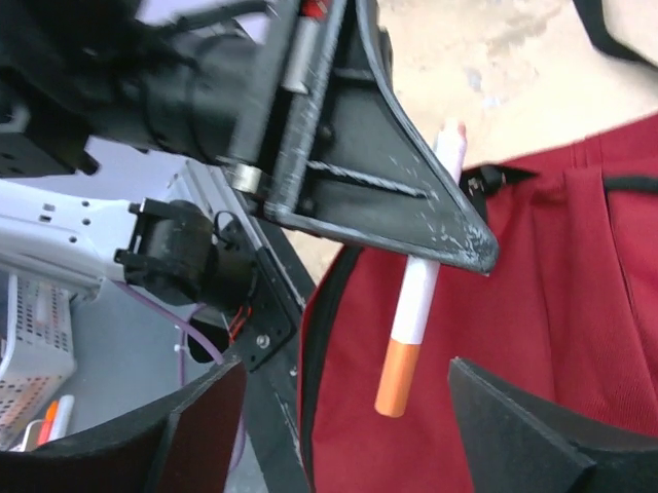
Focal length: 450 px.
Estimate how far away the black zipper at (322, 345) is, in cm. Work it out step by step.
Physical span ≈ 14.5 cm
Opposite edges: (301, 455), (341, 252)
Apparent span = √((341 - 301)² + (455 - 252)²) = 207 px
Distance = focal length · physical span / apparent span = 450 · 14.5 / 207 = 31.5 cm
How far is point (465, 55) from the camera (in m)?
0.464
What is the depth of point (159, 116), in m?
0.191
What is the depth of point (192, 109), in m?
0.184
